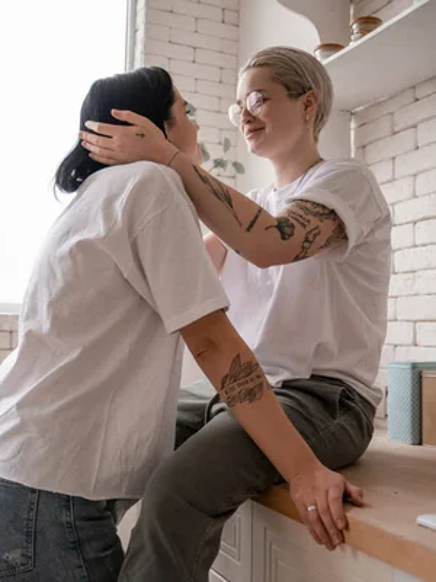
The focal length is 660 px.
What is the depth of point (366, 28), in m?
2.025
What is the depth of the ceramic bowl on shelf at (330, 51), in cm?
213.4
